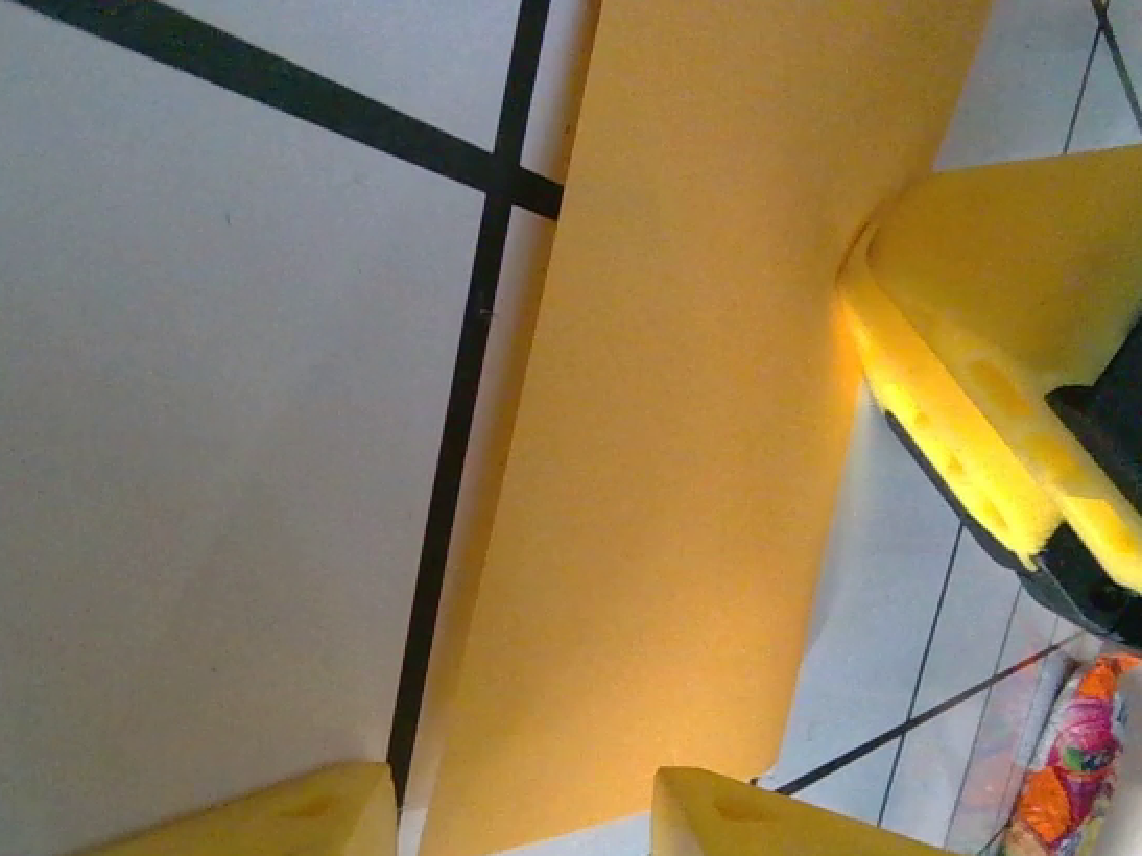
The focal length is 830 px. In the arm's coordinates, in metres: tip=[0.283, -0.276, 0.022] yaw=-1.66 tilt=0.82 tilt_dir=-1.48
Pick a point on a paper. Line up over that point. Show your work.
Paper: pixel (679, 416)
Where the gripper would land: (444, 757)
Gap right in the image ~ 0.043 m
Gap up in the image ~ 0.036 m
Image right, in the arm's axes = (cos(yaw), sin(yaw)) = (cos(-1.66), sin(-1.66)) = (-0.089, -0.996)
Image up, in the arm's axes = (-sin(yaw), cos(yaw)) = (0.996, -0.089)
Move = gap right * image right + gap up * image up = 0.043 * (-0.089, -0.996) + 0.036 * (0.996, -0.089) = (0.032, -0.046) m
Target = tip + move = (0.283, -0.276) + (0.032, -0.046) = (0.315, -0.322) m
Distance to move = sqrt(0.032**2 + (-0.046)**2) = 0.056 m
Lined up before the move (within 0.02 m)? 0.056 >= 0.02, so no
